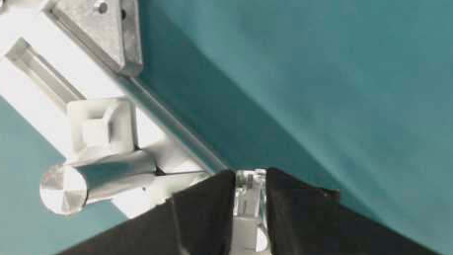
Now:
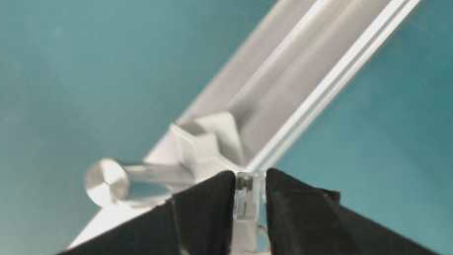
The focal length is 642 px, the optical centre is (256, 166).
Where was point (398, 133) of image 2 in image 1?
out of view
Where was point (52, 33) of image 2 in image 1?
out of view
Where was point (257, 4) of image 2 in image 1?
out of view
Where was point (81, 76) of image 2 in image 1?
out of view
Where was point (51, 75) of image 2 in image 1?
out of view
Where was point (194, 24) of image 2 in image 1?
out of view
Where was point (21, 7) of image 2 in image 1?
out of view
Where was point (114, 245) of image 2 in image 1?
on the gripper
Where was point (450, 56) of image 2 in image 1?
out of view
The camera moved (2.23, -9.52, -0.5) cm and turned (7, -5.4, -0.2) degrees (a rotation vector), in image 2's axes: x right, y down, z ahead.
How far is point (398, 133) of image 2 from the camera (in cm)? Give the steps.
Match in image 1: out of view, so can't triangulate
Depth by eye ≈ 24.0 cm
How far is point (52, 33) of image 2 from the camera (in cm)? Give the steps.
Match in image 1: out of view, so can't triangulate
Depth by eye ≈ 27.2 cm
